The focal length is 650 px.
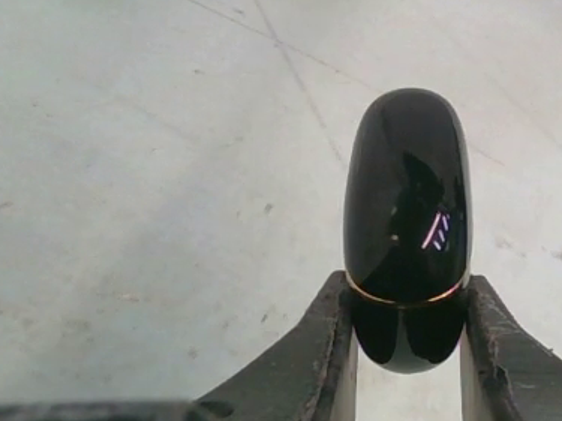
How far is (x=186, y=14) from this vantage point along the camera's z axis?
0.970 ft

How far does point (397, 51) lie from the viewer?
29.5cm

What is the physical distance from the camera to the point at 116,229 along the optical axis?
0.24m

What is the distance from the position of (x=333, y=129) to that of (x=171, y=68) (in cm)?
7.1

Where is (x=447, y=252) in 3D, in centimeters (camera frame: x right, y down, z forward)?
(2.9, 0.7, 11.1)

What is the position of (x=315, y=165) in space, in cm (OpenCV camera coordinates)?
(1.5, -1.8, 26.2)

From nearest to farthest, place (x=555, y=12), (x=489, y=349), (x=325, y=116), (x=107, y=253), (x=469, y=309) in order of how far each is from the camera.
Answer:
(x=489, y=349) → (x=469, y=309) → (x=107, y=253) → (x=325, y=116) → (x=555, y=12)

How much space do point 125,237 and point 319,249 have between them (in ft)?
0.22

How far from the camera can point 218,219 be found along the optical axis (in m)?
0.25

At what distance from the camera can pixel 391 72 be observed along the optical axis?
288 mm

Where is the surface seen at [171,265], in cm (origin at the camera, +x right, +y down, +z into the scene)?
(-3.6, 1.9, 23.9)

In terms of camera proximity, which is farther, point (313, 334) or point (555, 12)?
point (555, 12)

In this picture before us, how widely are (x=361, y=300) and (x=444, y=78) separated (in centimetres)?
19.9

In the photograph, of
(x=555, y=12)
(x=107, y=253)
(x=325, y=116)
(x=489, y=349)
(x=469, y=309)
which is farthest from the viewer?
(x=555, y=12)

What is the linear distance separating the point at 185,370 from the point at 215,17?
0.512ft

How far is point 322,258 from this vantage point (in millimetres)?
243

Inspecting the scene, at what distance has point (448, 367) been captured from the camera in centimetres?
22.5

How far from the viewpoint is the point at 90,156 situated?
25.9 cm

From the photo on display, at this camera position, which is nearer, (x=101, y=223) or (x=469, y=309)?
(x=469, y=309)

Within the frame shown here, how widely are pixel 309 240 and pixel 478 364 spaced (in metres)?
0.14

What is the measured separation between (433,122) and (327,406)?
6.3 centimetres

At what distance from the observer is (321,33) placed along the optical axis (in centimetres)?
29.6

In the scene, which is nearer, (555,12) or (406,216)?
(406,216)
